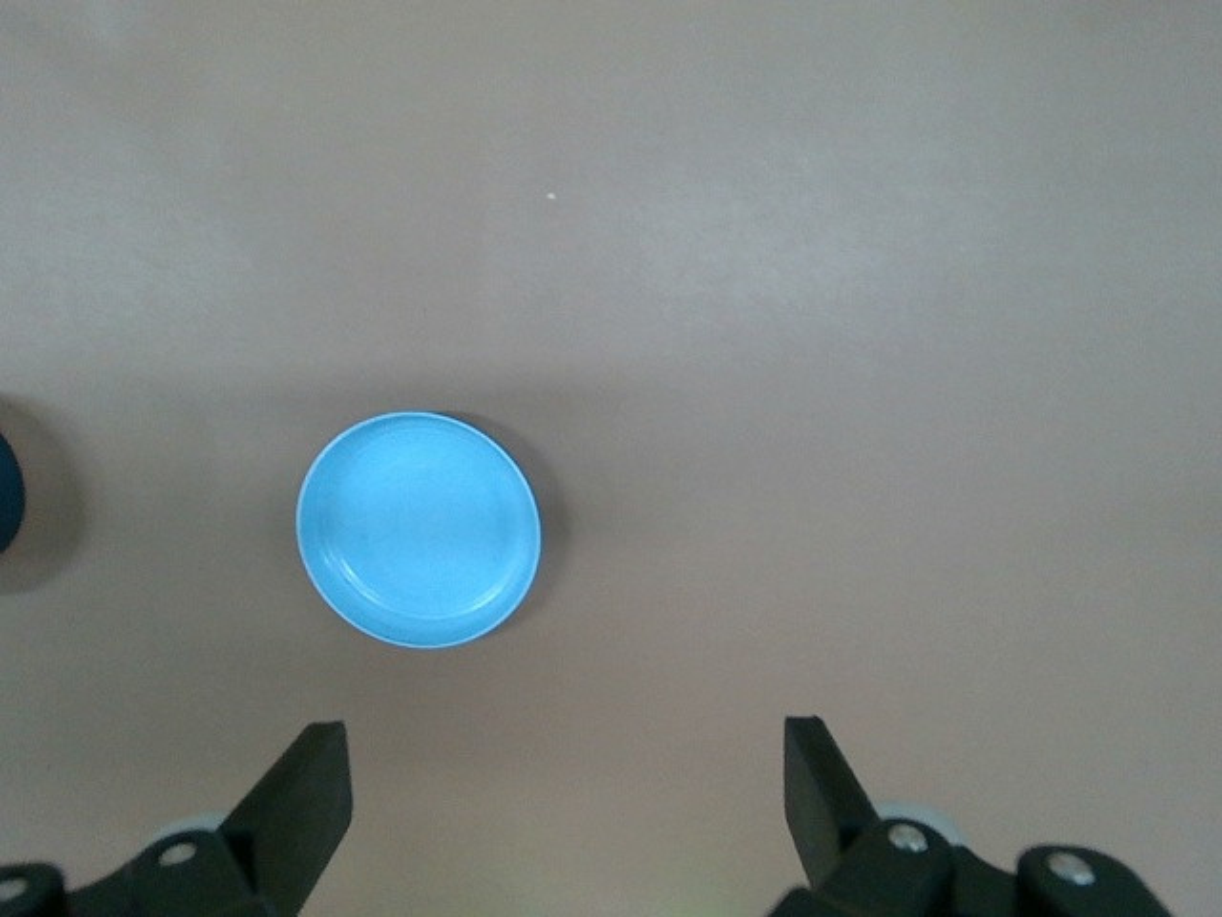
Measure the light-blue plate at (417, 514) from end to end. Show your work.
Real span ≈ 19.6 cm
Endpoints: (298, 530), (539, 530)
Span in pixels = 539 - 298 = 241 px
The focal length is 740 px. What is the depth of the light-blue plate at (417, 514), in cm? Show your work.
Distance from the camera = focal length · real span / span in pixels = 740 · 19.6 / 241 = 60.2 cm
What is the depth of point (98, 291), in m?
0.584
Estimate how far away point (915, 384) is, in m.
0.576
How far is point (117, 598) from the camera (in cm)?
64.0
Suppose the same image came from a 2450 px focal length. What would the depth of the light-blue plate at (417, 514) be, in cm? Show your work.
Distance from the camera = focal length · real span / span in pixels = 2450 · 19.6 / 241 = 199.3 cm
